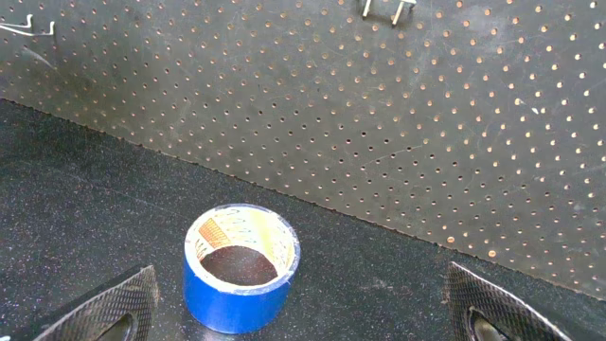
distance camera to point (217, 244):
285 mm
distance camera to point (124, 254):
262 mm
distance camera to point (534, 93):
289 mm
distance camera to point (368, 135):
335 mm
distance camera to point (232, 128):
362 mm
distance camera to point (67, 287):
228 mm
